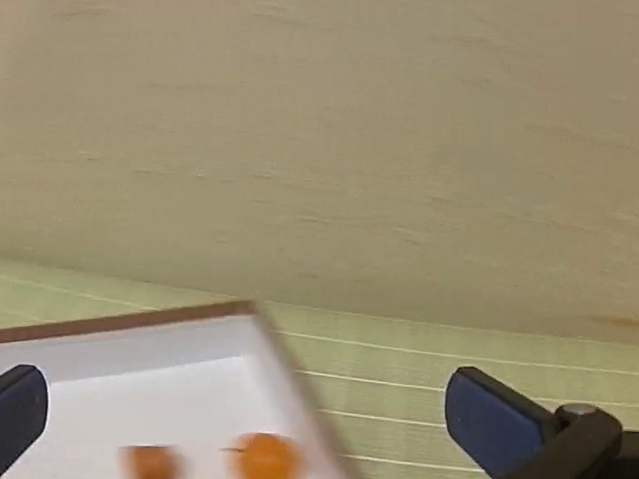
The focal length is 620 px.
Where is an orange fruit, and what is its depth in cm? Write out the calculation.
Pixel: (266, 458)
Edge pixels: (235, 463), (301, 463)
Size in pixels = 301 - 235 = 66 px
True size ≈ 3.2 cm
Distance = focal length · true size / size in pixels = 620 · 3.2 / 66 = 30.1 cm
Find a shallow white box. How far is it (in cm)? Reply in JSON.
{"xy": [197, 379], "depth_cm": 37.4}
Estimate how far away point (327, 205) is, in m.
0.44
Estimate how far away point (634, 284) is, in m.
0.41
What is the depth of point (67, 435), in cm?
32.3
